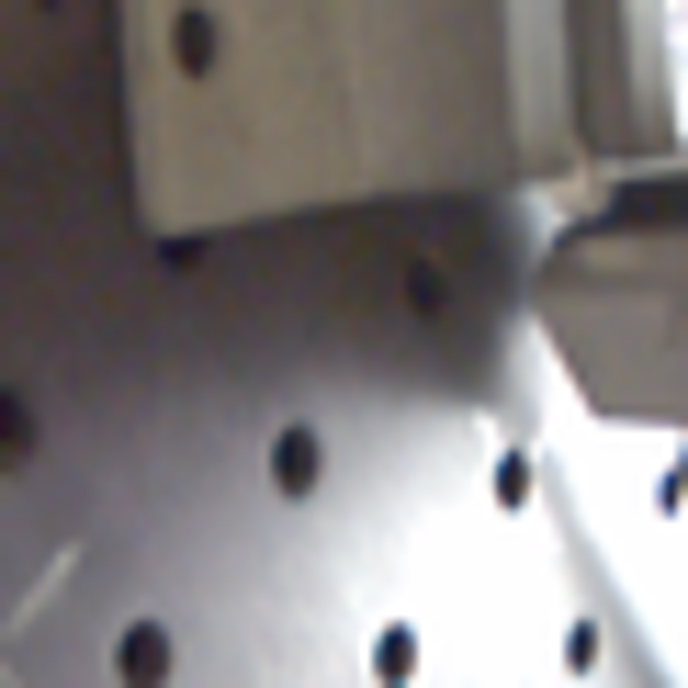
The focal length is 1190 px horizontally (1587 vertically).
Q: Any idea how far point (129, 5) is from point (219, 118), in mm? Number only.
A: 13
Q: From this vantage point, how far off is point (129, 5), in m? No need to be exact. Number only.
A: 0.12
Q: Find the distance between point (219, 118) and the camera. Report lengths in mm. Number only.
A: 123
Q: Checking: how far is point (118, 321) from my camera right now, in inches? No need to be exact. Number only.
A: 5
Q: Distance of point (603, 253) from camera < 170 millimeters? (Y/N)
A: Y
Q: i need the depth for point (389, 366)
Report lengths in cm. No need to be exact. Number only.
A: 14
